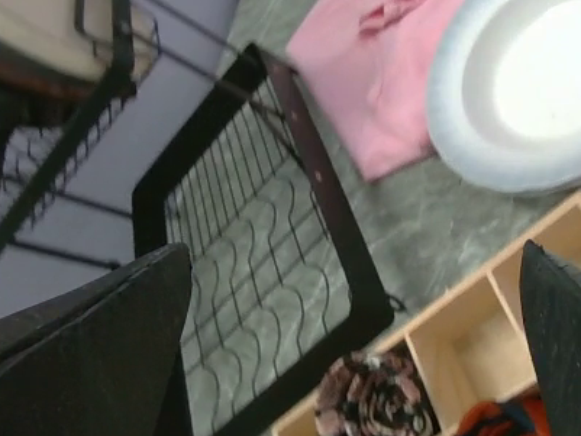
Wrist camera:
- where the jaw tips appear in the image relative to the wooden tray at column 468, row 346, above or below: above
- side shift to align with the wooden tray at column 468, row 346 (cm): right by 8
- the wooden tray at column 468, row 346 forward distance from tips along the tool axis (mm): 98
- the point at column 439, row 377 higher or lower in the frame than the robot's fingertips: lower
